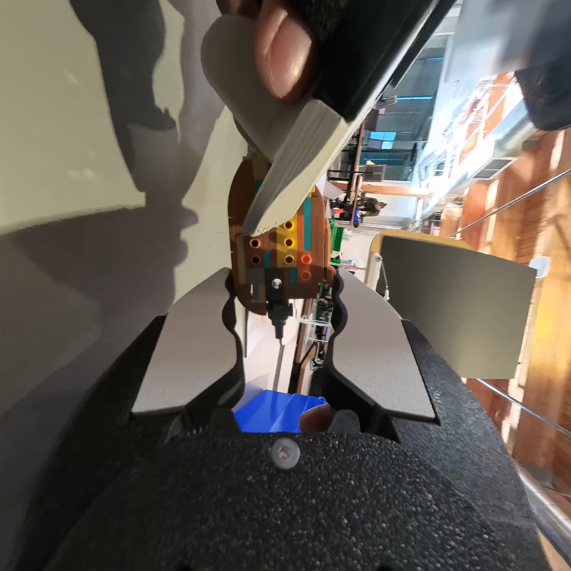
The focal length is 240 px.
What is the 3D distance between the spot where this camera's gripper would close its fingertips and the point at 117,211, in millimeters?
87

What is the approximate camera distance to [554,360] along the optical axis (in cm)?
270.4

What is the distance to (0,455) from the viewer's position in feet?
0.27

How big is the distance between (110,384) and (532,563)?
0.10 meters

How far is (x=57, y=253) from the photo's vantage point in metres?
0.09

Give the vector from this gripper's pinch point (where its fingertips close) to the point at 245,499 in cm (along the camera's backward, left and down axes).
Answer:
(10.1, 0.7, 4.7)

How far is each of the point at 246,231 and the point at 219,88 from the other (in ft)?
0.17

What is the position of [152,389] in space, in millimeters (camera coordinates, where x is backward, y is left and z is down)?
(-66, 36, 28)

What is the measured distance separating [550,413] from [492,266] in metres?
3.60

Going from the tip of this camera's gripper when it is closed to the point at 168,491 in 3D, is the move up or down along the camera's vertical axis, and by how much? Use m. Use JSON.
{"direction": "down", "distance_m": 0.046}

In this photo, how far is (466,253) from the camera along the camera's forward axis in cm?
54.5

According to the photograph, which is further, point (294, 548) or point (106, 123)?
point (106, 123)

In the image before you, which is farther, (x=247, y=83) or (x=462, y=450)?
(x=247, y=83)

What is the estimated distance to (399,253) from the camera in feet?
1.76

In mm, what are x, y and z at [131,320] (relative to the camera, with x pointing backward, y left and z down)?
(-125, 80, 18)

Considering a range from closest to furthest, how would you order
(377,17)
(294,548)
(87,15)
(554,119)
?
(294,548), (377,17), (87,15), (554,119)

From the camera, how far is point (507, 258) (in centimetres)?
387.6

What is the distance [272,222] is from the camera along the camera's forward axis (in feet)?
0.34

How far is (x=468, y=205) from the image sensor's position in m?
4.93

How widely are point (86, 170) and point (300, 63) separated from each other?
0.09m

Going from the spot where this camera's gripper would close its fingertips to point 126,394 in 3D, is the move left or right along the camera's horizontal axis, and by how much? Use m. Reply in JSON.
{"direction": "left", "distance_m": 0.042}

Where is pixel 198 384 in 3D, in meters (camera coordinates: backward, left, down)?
(-0.067, 0.024, 0.028)

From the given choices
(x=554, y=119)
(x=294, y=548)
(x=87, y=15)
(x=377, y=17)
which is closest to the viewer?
(x=294, y=548)

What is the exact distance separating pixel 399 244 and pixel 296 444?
560mm

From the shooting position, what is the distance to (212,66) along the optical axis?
8.4cm

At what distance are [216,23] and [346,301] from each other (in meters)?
0.11

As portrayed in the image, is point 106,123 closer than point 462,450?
No
